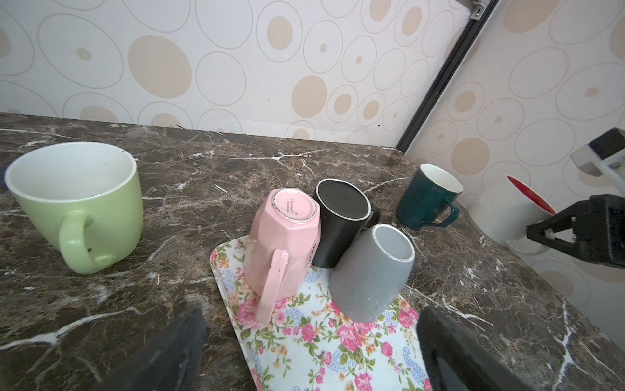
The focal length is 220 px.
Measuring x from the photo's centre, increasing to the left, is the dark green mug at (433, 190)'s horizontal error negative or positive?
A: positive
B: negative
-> B
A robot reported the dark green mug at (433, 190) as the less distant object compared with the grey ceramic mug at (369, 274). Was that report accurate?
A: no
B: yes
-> A
